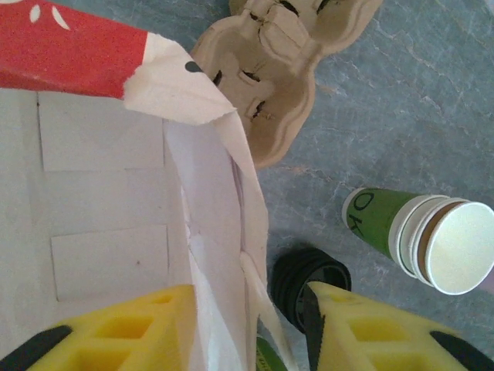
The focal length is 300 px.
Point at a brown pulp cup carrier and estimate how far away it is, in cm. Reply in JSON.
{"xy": [261, 53], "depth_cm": 23.9}
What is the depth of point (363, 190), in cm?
38.1
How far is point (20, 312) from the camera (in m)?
0.302
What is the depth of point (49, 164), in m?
0.285
